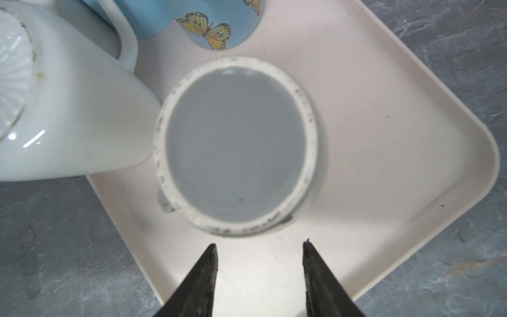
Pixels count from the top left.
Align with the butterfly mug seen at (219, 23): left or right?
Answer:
left
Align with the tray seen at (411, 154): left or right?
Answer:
right
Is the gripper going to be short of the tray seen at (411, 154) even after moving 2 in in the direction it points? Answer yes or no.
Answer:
yes
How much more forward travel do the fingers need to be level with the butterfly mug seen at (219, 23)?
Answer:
4.0 in
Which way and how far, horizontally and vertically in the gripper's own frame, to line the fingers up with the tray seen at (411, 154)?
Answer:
right by 4.7 in, up by 1.0 in
